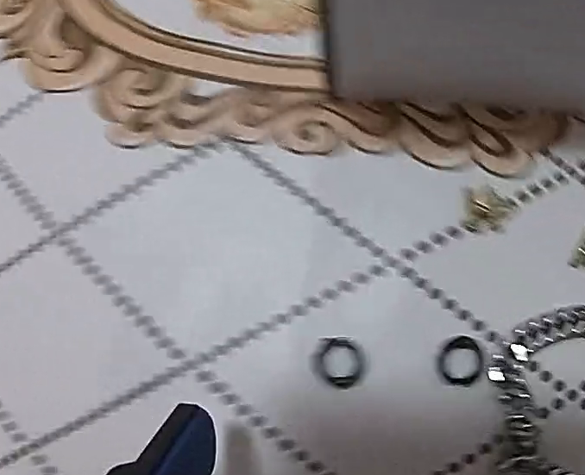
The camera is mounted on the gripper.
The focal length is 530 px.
What's the depth to the point at column 87, row 348? Reply in plain English.
=> 14.7 cm from the camera.
What's the depth to the point at column 26, row 147? Reply in plain English.
=> 17.0 cm from the camera.
What's the depth to the point at column 554, row 331? Reply in plain English.
=> 13.1 cm from the camera.
What's the depth to the point at column 393, row 406? Reply in plain English.
=> 13.2 cm from the camera.
What's the depth to the point at column 309, row 53? Reply in plain English.
=> 16.6 cm from the camera.
